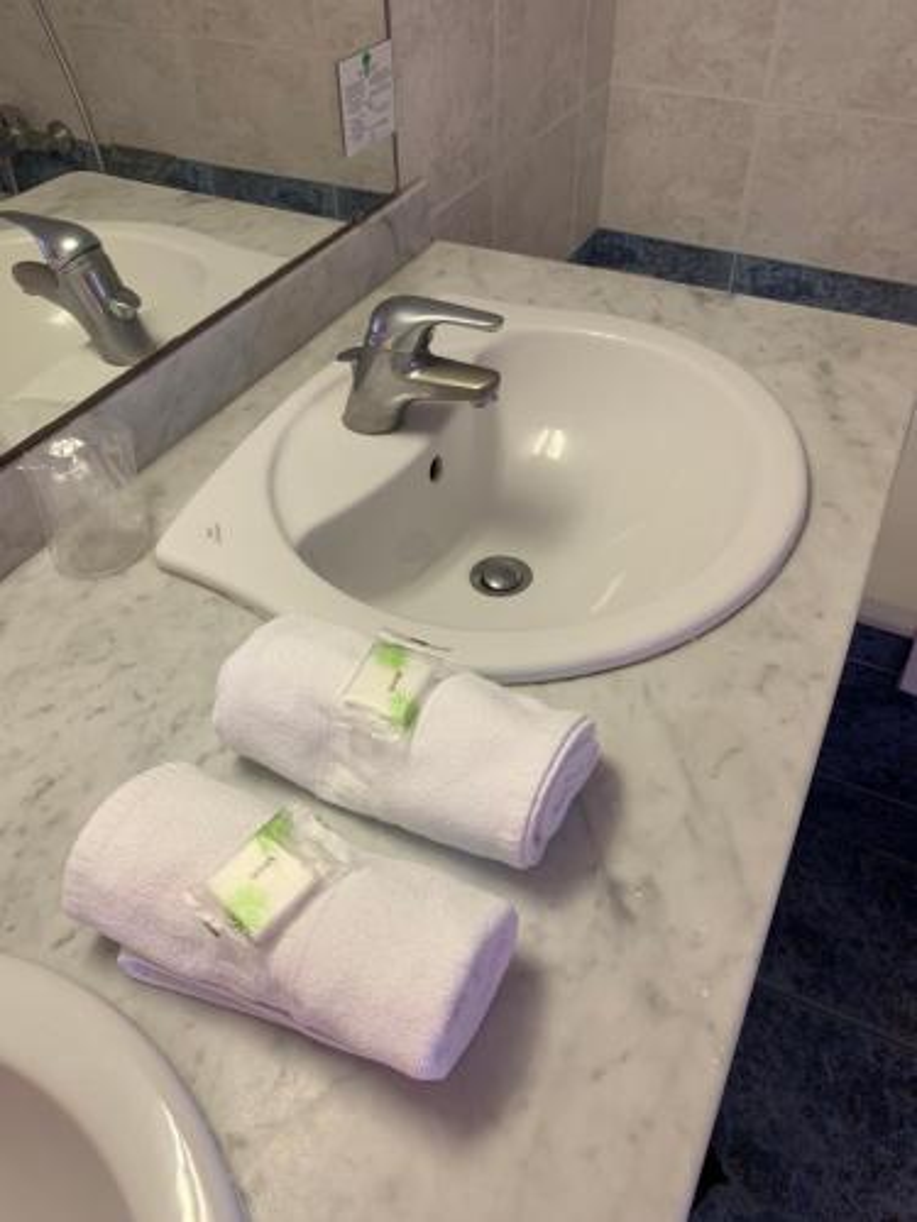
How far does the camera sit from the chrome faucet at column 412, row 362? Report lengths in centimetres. 101.7 cm
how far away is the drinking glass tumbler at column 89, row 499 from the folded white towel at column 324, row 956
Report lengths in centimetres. 39.0 cm
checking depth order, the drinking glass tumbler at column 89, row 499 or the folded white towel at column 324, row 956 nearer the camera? The folded white towel
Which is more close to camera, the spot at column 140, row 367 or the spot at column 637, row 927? The spot at column 637, row 927
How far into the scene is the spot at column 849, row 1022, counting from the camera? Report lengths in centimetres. 141.7 cm
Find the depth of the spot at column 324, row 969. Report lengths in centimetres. 67.5 cm
